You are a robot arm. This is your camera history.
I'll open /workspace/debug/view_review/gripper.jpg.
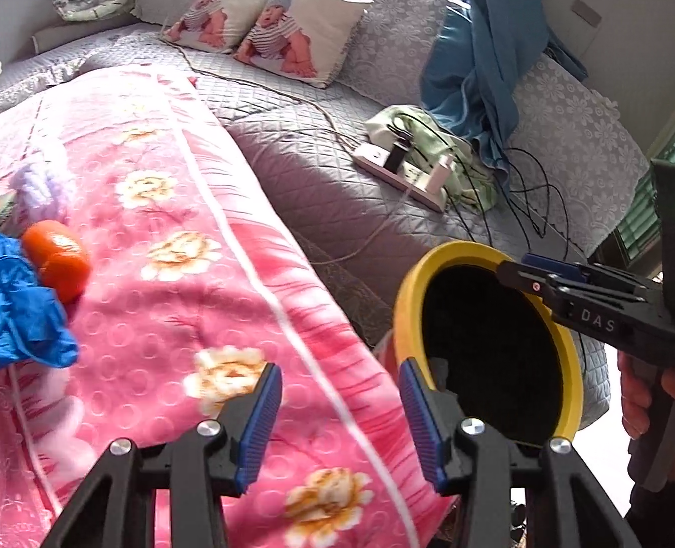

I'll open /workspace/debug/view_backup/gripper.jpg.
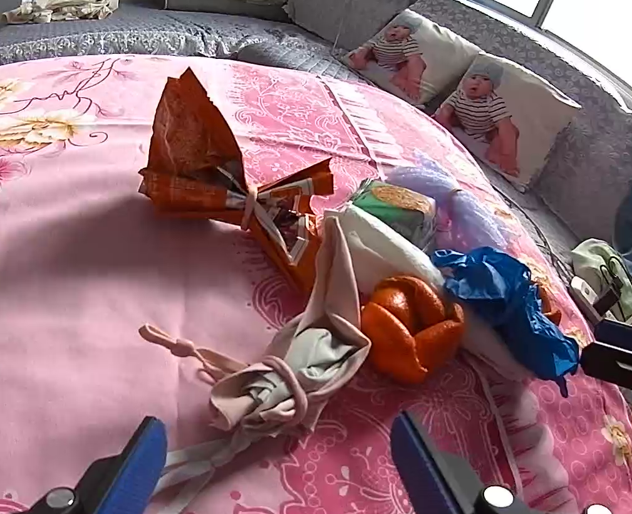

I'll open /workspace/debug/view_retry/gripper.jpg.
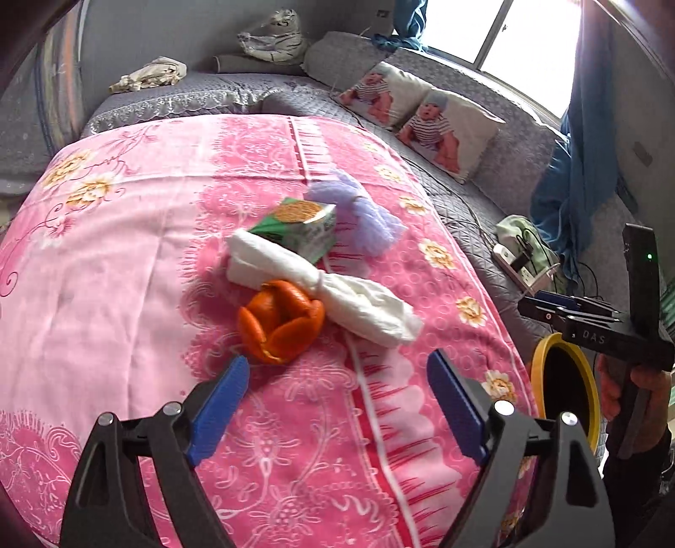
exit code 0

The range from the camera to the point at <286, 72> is 144 cm.
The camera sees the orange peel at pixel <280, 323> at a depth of 17 cm.
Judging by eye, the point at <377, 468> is 15 cm from the camera.
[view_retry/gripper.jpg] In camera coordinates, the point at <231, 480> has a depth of 12 cm.
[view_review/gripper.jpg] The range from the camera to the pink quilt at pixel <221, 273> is 18 cm.
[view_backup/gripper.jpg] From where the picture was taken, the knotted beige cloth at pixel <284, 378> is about 14 cm away.
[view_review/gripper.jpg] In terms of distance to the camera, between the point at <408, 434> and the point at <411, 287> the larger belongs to the point at <411, 287>.
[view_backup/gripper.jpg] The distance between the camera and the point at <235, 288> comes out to 21 cm.
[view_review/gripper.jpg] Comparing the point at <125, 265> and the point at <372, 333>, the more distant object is the point at <372, 333>.
